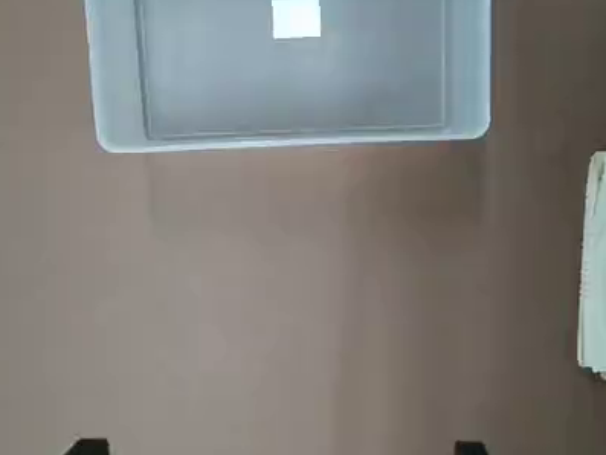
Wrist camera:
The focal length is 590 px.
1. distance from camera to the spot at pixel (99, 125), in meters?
Maybe 0.491 m.
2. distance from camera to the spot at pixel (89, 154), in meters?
Maybe 0.594 m.
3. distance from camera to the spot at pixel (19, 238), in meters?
Maybe 0.605 m.
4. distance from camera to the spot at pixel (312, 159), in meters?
Maybe 0.591 m.
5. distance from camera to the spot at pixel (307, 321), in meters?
Maybe 0.610 m.
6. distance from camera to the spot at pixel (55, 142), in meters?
Maybe 0.594 m.
